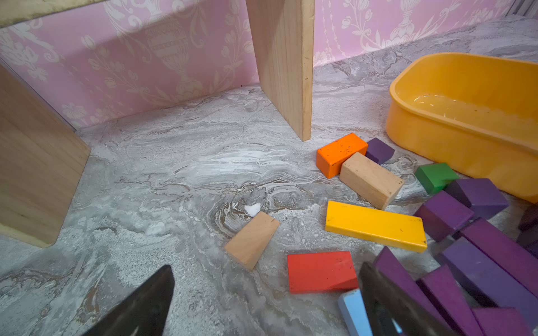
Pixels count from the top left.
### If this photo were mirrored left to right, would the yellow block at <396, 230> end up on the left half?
yes

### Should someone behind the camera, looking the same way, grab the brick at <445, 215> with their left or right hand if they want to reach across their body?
left

